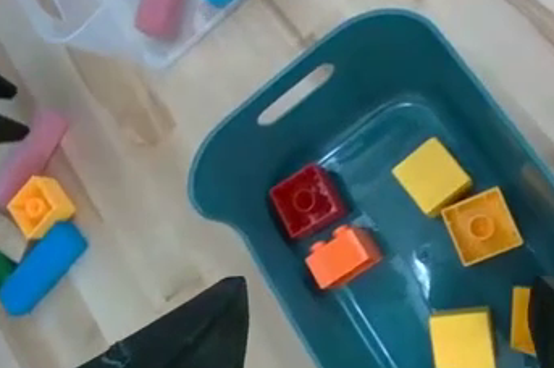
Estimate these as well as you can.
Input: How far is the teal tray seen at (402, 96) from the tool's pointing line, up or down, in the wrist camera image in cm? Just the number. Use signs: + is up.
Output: 1.3
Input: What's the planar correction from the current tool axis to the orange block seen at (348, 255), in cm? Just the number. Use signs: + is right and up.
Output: (-1.2, -6.3)
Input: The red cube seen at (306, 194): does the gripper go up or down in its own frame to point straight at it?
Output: down
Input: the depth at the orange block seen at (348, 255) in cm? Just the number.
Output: 28.1
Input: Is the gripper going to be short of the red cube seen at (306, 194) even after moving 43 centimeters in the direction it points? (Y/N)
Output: N
